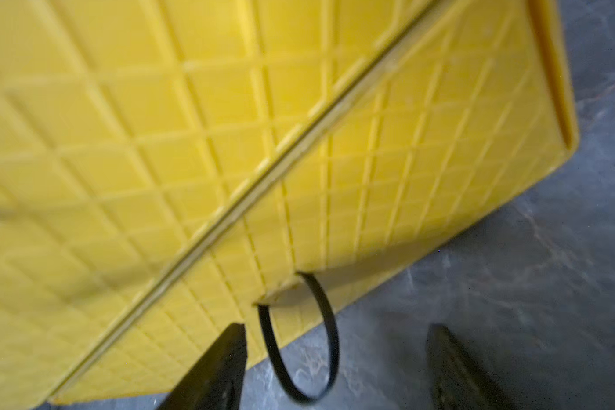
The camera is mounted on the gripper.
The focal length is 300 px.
Is the target, the yellow drawer at <414, 159>, left or right of where the fingers are? Tell me briefly.
Answer:
Right, no doubt.
Looking at the wrist camera feed, what's the up/down separation between the yellow drawer at <414, 159> and the gripper's pointing line? Tell me briefly.
Answer:
Jog 5.9 cm up.
